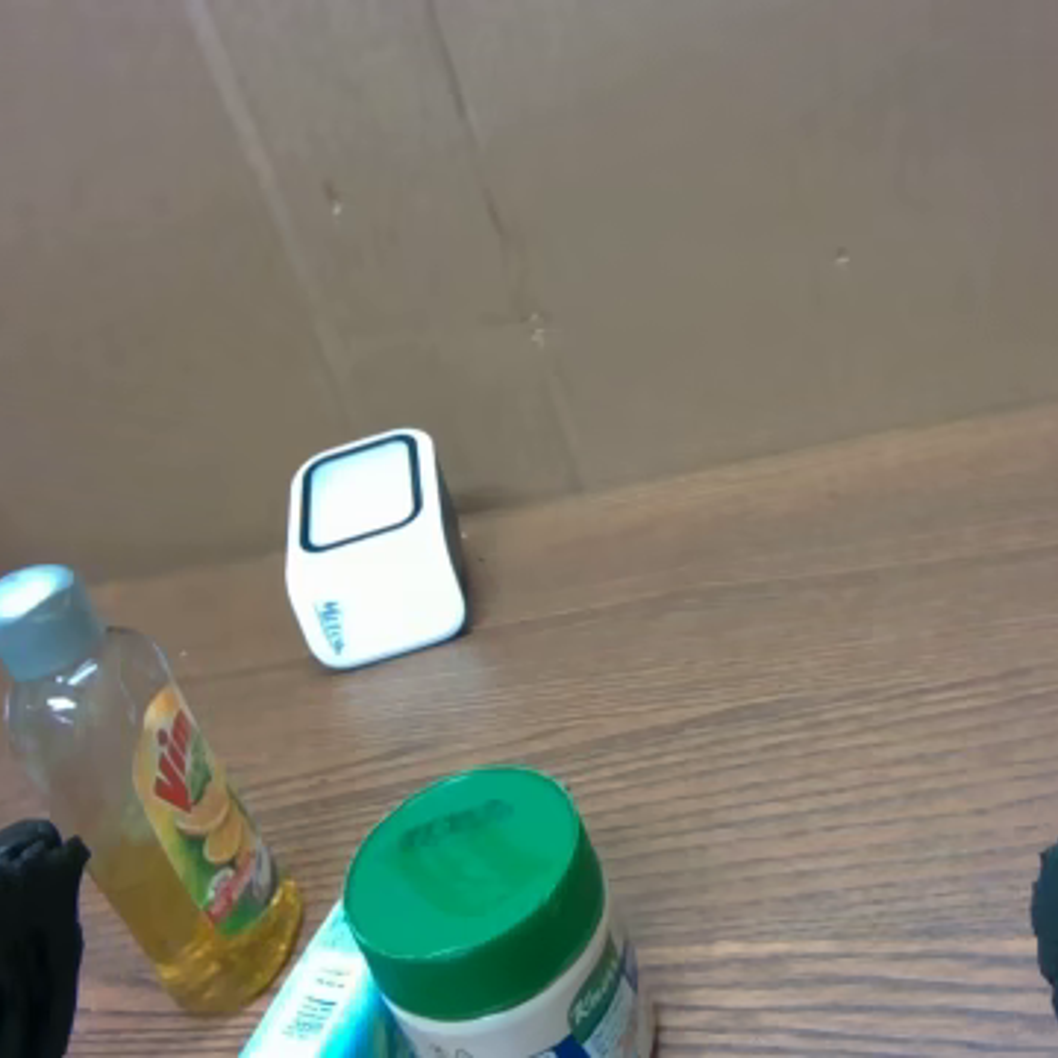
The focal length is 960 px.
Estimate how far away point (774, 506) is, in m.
0.562
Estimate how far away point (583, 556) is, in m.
0.572
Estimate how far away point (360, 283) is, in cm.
62.2
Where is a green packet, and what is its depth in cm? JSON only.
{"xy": [333, 1015], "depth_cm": 26.1}
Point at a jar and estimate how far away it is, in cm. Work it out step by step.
Pixel: (477, 897)
Edges: (378, 983), (608, 893)
Size in the image = √((608 − 378)² + (983 − 893)²) = 247 px
Real size ≈ 6.1 cm
Distance from the camera = focal length × real size ÷ size in the image = 960 × 6.1 ÷ 247 = 23.7 cm
